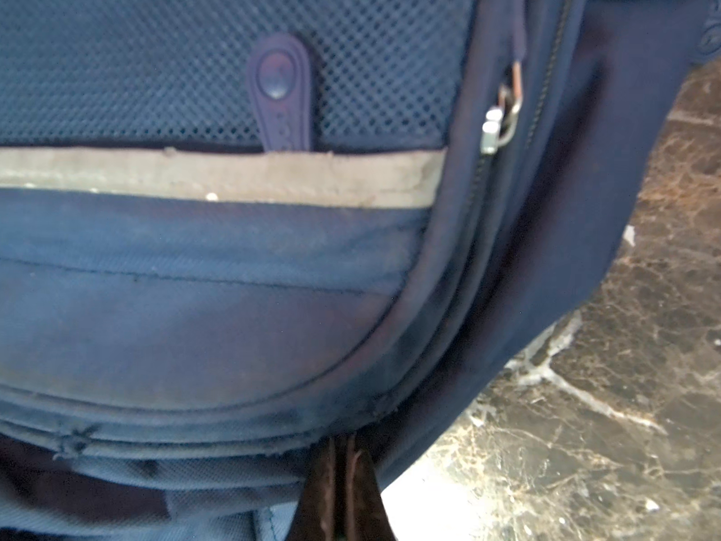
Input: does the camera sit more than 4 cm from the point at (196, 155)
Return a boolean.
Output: true
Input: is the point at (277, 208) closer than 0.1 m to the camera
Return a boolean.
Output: true
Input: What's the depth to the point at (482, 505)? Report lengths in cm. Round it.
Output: The estimated depth of the point at (482, 505) from the camera is 13 cm.
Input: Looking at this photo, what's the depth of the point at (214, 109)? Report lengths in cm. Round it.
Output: The point at (214, 109) appears at a camera distance of 6 cm.
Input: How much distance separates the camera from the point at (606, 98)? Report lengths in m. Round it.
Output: The z-distance from the camera to the point at (606, 98) is 0.08 m.
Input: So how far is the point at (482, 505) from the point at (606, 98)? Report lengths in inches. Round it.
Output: The real-world distance between the point at (482, 505) and the point at (606, 98) is approximately 5 in.
